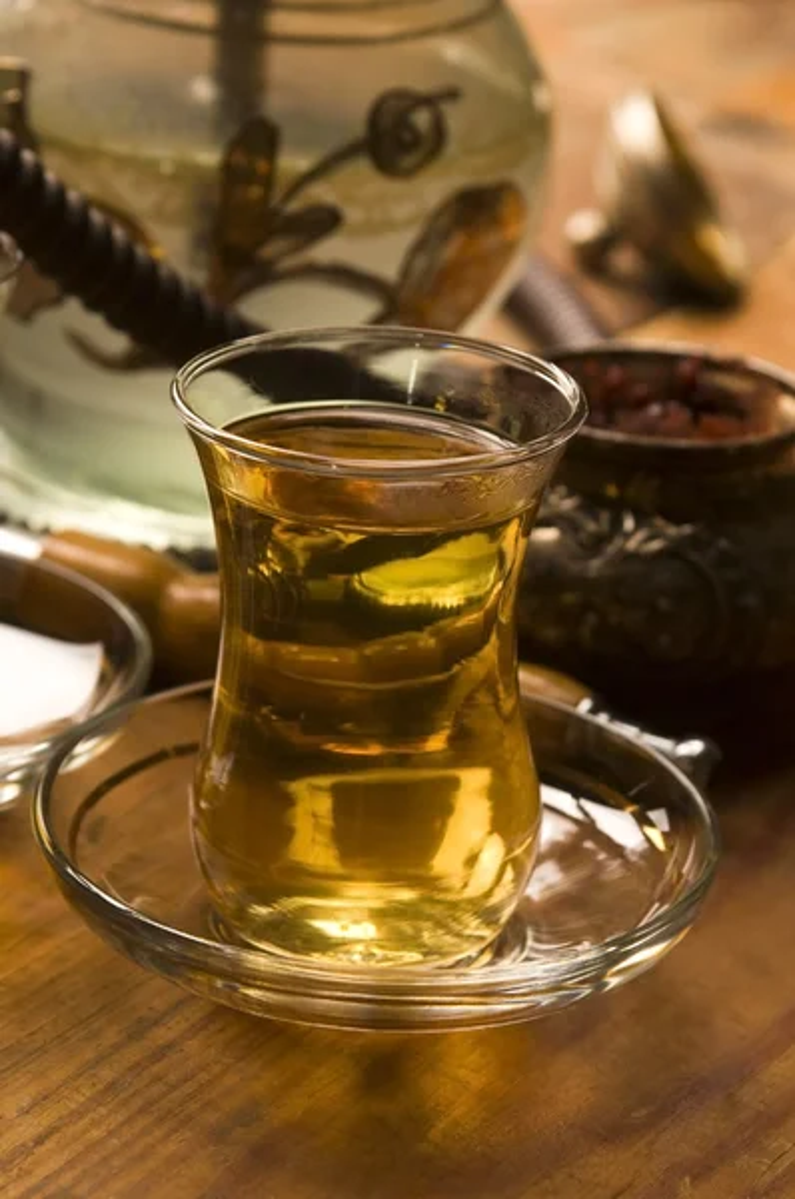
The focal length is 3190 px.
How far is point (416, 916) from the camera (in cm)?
49.5
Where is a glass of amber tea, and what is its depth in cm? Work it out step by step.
Pixel: (372, 640)
Edges: (360, 964), (378, 328)
Size in the image = √((378 − 360)² + (964 − 328)²) = 636 px
True size ≈ 9.7 cm
Distance = focal length × true size ÷ size in the image = 3190 × 9.7 ÷ 636 = 48.7 cm
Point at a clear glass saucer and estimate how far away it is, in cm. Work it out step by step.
Pixel: (532, 966)
Edges: (52, 864), (706, 888)
Size in the image = √((706 − 52)² + (888 − 864)²) = 654 px
True size ≈ 10.6 cm
Distance = focal length × true size ÷ size in the image = 3190 × 10.6 ÷ 654 = 51.7 cm
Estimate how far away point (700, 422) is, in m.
0.61
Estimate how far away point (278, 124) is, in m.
0.67
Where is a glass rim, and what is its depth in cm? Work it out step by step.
Pixel: (400, 342)
Edges: (172, 394), (584, 410)
Size in the image = √((584 − 172)² + (410 − 394)²) = 412 px
True size ≈ 6.2 cm
Distance = focal length × true size ÷ size in the image = 3190 × 6.2 ÷ 412 = 48.0 cm
